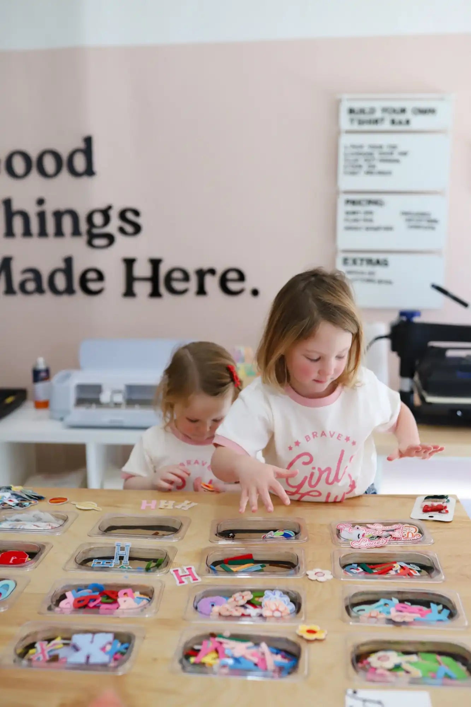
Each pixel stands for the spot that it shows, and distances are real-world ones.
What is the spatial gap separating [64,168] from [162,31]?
67 cm

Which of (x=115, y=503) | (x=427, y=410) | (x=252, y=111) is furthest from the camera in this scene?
(x=252, y=111)

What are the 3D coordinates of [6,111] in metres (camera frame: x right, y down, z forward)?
(-0.94, -0.99, 2.59)

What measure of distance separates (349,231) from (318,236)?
0.42 feet

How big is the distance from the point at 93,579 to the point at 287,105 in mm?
2133

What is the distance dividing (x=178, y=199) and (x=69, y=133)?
0.52 metres

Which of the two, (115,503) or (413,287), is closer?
(115,503)

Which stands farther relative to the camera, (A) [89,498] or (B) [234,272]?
(B) [234,272]

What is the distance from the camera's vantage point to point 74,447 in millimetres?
2754

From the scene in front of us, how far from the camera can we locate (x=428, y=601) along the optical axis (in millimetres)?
812

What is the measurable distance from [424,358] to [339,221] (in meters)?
0.72

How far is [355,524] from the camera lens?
1012 millimetres

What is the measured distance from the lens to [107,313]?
8.82 feet

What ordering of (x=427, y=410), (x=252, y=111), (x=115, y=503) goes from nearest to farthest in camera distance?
1. (x=115, y=503)
2. (x=427, y=410)
3. (x=252, y=111)

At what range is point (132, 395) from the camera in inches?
91.7

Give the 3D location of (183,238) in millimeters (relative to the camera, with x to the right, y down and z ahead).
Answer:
(-217, -480, 2623)

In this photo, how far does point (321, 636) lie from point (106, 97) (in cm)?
237

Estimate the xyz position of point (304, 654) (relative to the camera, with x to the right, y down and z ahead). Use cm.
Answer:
(8, 33, 69)

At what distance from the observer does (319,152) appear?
8.29 feet

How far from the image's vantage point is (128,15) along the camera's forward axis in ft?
8.16

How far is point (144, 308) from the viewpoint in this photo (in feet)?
8.77

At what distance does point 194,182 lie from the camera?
258 cm

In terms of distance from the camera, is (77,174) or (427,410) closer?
(427,410)
